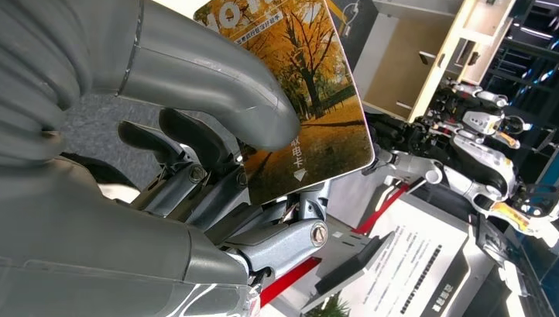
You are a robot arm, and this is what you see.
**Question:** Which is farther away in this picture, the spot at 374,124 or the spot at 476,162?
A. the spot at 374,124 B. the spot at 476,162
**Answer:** A.

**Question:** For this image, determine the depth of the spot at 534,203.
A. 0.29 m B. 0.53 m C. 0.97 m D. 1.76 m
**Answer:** D.

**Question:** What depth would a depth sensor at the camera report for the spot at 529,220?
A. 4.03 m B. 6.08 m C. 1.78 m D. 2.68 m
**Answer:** C.

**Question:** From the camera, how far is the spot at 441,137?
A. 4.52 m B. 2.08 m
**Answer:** B.

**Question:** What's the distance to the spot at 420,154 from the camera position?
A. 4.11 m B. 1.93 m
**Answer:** B.

